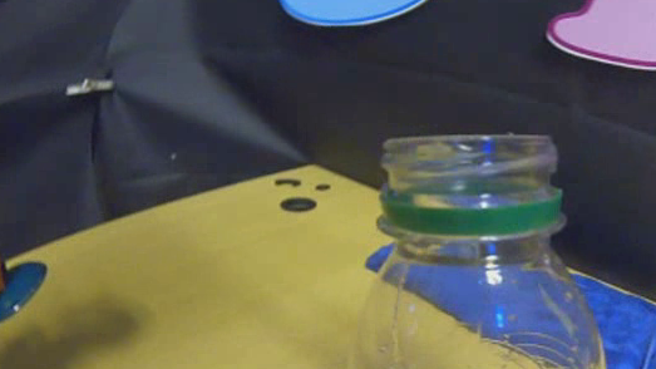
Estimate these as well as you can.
Please compare the surface at (644, 246) and the surface at (570, 364) and say which is nearer to the camera.
A. the surface at (644, 246)
B. the surface at (570, 364)
B
Taking depth into account, what's the distance between the surface at (195, 293) and the surface at (333, 62)?
A. 20.5 centimetres
B. 37.0 centimetres
B
From the camera's point of view, is the surface at (213, 358) more than 20 centimetres away?
A. Yes
B. No
A
how far is the surface at (570, 364) from the surface at (630, 143) in real life
A. 20.0 centimetres
B. 63.0 centimetres
C. 35.5 centimetres
D. 11.3 centimetres
C
100 centimetres — is the surface at (195, 293) closer than that to the camera?
A. No
B. Yes
B
distance from camera to the surface at (326, 49)?
A. 52.8 centimetres
B. 29.4 centimetres
C. 94.8 centimetres
D. 16.4 centimetres
A
Estimate the distance between the camera and the surface at (630, 143).
A. 31.0 centimetres
B. 17.3 centimetres
A
